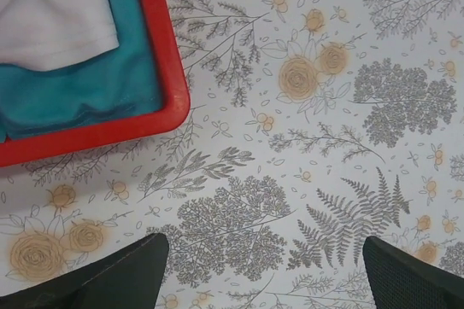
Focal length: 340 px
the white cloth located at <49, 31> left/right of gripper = Left.
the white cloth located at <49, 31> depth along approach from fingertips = 13.8 cm.
